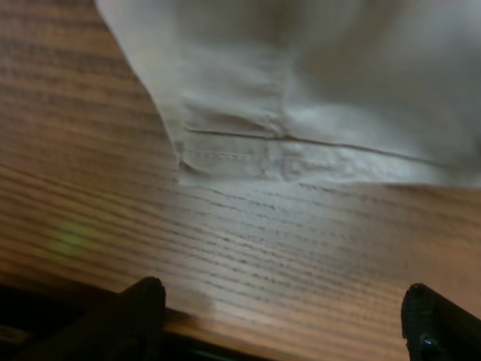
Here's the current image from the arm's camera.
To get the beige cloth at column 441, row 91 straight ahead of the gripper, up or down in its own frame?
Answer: Up.
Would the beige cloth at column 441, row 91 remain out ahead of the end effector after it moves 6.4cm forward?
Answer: No.
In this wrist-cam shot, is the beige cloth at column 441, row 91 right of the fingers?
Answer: Yes.
